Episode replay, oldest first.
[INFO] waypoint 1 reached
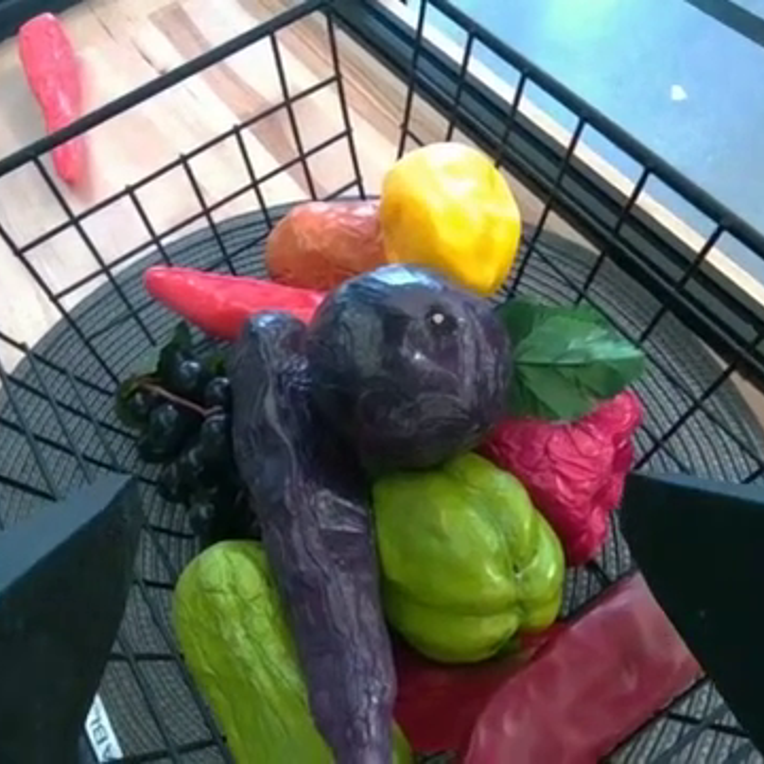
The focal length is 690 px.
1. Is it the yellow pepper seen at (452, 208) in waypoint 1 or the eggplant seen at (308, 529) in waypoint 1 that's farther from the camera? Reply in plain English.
Of the pair the yellow pepper seen at (452, 208) in waypoint 1 and the eggplant seen at (308, 529) in waypoint 1, the one farther out is the yellow pepper.
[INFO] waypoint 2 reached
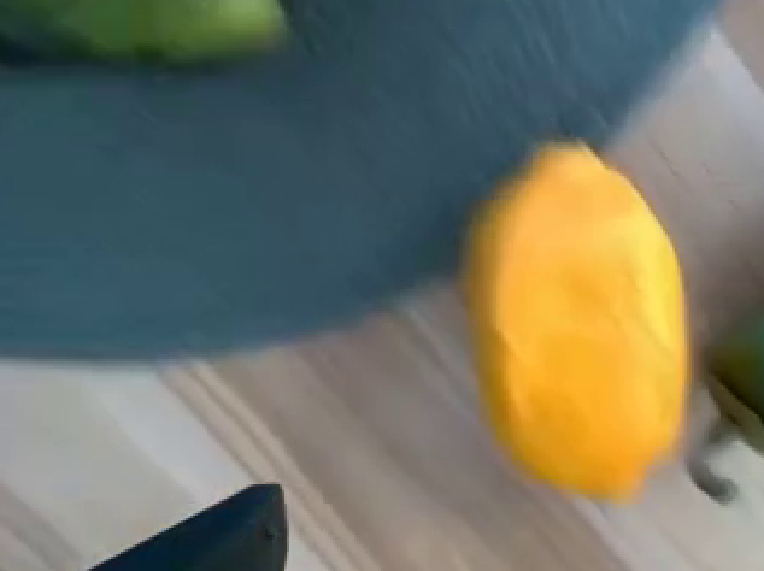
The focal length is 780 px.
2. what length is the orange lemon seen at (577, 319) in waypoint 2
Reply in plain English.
The true length of the orange lemon seen at (577, 319) in waypoint 2, not its pixel size, is 77 millimetres.
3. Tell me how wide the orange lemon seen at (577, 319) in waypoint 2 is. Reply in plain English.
The orange lemon seen at (577, 319) in waypoint 2 is roughly 45 millimetres across.
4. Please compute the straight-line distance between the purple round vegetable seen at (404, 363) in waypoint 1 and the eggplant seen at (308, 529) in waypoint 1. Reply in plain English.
Between the purple round vegetable seen at (404, 363) in waypoint 1 and the eggplant seen at (308, 529) in waypoint 1, the distance is 58 millimetres.
